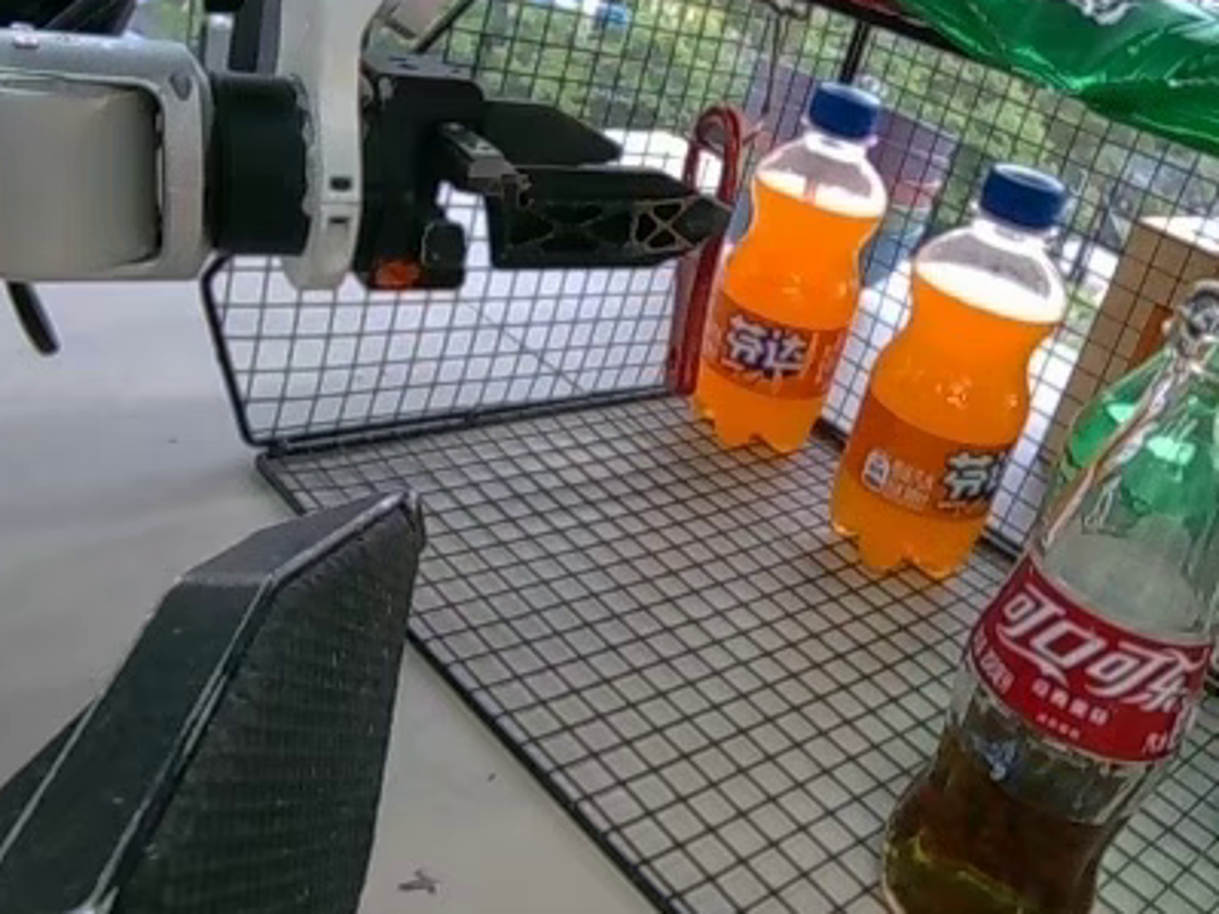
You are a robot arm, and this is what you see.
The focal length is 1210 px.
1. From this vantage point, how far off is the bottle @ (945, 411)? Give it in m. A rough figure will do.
Its depth is about 0.44m.
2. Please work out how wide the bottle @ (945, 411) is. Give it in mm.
roughly 54mm
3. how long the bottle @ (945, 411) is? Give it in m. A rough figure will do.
It's 0.16m long.
